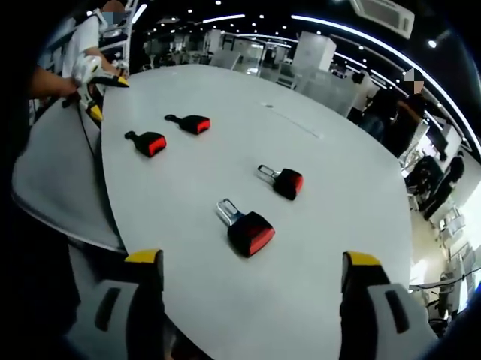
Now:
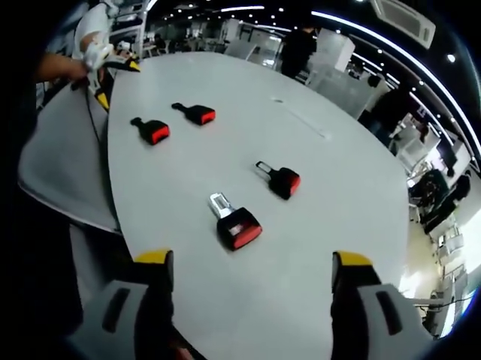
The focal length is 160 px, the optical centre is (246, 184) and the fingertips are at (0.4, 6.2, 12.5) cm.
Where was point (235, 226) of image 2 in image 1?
[247, 231]
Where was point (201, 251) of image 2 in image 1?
[213, 261]
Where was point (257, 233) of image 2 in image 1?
[270, 236]
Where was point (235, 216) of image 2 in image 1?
[246, 221]
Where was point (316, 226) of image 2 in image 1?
[323, 224]
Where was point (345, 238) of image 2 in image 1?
[352, 235]
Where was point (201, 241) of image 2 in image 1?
[212, 250]
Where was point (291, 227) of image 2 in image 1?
[300, 227]
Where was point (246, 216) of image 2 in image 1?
[258, 220]
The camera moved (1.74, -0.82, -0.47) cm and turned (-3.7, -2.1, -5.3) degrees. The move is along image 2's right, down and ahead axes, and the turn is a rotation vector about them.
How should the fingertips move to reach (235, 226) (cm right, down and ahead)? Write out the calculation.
Match in image 1: (247, 231)
Lens distortion: small
Corrected for the turn = (247, 231) rotated by (3.7, 2.1, 5.3) degrees = (249, 220)
Disparity in x = 249 − 235 = 14 px
Pixels from centre = 249 − 246 = 3 px
Depth = (focal length × move right − pixels from centre × move ahead) / disparity = (160 × 1.74 − 3 × (-0.47)) / 14 = (278.4 − (-1.41)) / 14 = 279.81 / 14 = 20.0 cm
Right of the camera ≈ -1.4 cm
Down from the camera ≈ 5.4 cm
From the fingertips = (right, down, depth) − fingertips = (-1.4, 5.4, 20.0) − (0.4, 6.2, 12.5) = (-1.8, -0.8, 7.5) cm
Would the fingertips close on that exact spot? no
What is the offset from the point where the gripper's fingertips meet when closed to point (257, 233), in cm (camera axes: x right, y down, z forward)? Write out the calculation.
Match in image 1: (270, 236)
Lens distortion: small
Corrected for the turn = (270, 236) rotated by (3.7, 2.1, 5.3) degrees = (271, 227)
Disparity in x = 271 − 257 = 14 px
Pixels from centre = 271 − 246 = 25 px
Depth = (focal length × move right − pixels from centre × move ahead) / disparity = (160 × 1.74 − 25 × (-0.47)) / 14 = (278.4 − (-11.75)) / 14 = 290.15 / 14 = 20.7 cm
Right of the camera ≈ 1.5 cm
Down from the camera ≈ 6.6 cm
From the fingertips = (right, down, depth) − fingertips = (1.5, 6.6, 20.7) − (0.4, 6.2, 12.5) = (1.1, 0.4, 8.2) cm
Would the fingertips close on that exact spot? no
